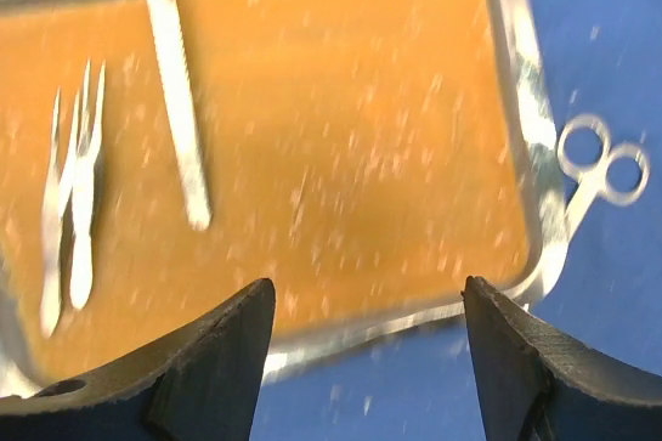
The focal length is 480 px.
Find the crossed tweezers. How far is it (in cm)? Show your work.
Pixel: (71, 186)
Endpoints: (42, 197), (93, 201)
Size in the image = sqrt((93 - 42)^2 + (201 - 197)^2) = 51 px
Real size: about 2.0 cm
Distance from the camera = focal length * real size / size in the image = 480 * 2.0 / 51 = 18.8 cm
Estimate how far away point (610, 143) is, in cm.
23.0
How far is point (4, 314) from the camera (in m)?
0.196
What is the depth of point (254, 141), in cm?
20.5
